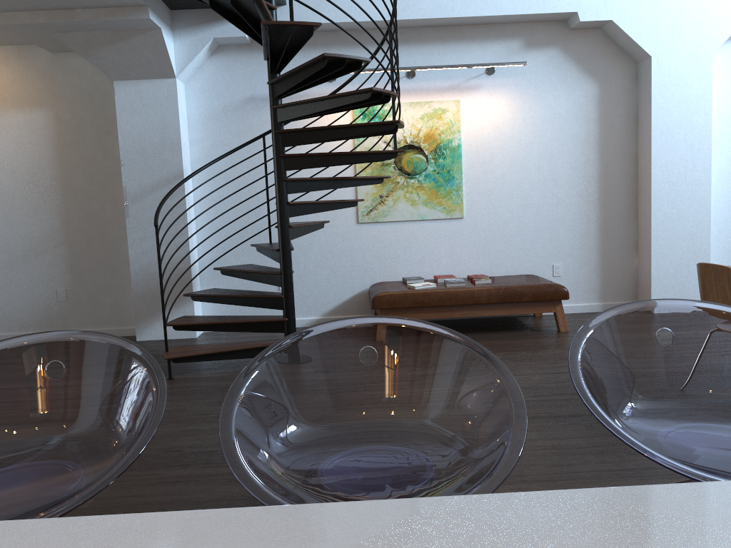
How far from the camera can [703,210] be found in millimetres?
6316

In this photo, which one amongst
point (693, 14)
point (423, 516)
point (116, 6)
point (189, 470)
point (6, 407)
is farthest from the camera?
point (693, 14)

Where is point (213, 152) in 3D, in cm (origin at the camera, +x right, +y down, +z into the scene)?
(-155, -124, 645)

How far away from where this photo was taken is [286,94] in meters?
4.84

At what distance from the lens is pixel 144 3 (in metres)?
5.23

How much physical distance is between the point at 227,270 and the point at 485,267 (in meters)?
2.69

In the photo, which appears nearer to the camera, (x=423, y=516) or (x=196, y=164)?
(x=423, y=516)

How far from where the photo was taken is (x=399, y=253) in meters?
6.60

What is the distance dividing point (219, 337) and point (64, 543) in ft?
18.6

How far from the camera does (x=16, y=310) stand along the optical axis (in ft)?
21.6

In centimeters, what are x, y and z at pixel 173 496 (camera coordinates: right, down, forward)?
(-85, 99, 281)

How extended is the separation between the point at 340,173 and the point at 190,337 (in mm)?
2233

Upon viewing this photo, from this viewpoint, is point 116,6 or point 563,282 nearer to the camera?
point 116,6

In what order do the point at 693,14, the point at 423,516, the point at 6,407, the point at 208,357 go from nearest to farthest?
the point at 423,516
the point at 6,407
the point at 208,357
the point at 693,14

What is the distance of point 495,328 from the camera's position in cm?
611

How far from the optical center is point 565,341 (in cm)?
543

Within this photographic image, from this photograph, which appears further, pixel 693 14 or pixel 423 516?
pixel 693 14

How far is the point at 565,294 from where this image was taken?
227 inches

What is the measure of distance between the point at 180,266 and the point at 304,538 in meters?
5.81

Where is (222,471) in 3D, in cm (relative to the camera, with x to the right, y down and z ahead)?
(-69, 96, 306)

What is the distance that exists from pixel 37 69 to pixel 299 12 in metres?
2.71

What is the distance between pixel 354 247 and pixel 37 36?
3.52m

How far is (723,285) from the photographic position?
3.45 meters
